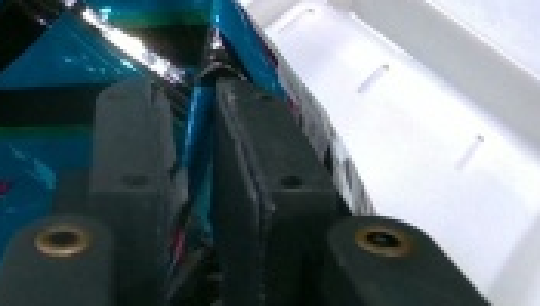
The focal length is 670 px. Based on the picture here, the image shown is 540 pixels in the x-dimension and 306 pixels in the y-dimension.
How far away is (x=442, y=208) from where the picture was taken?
1.194 feet

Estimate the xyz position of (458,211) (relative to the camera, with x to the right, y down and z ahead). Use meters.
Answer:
(0.091, 0.028, 0.367)

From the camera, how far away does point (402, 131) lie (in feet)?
1.262

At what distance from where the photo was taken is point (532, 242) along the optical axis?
14.72 inches

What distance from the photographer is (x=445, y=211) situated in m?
0.364

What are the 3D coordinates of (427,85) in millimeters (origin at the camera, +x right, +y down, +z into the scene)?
(88, -40, 413)

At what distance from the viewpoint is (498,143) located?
0.406 metres

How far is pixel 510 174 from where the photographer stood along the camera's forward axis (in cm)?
39.6

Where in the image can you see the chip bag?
[54, 13]

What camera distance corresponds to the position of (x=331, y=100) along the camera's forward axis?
1.241 ft

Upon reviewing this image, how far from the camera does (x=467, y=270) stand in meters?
0.349

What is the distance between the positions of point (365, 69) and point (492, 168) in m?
0.084

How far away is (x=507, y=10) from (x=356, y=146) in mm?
192

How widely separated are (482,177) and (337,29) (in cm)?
11.4
